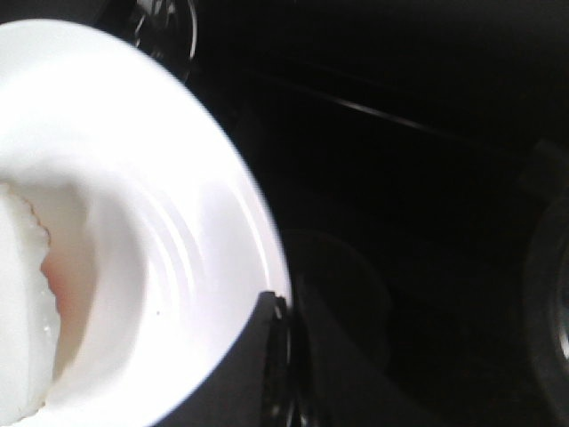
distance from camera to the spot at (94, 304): 14.6 centimeters
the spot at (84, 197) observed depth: 14.7 centimeters
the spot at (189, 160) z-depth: 13.2 centimeters
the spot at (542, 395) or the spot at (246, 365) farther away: The spot at (542, 395)
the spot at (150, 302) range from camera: 14.2 centimeters
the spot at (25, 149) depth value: 14.8 centimeters
